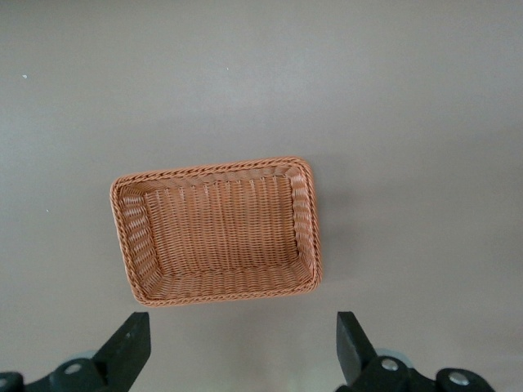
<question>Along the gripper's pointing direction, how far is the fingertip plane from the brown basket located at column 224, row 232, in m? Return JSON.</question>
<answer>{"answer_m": 0.432}</answer>
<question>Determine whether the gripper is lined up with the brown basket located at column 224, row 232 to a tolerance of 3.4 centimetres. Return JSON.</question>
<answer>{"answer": false}</answer>
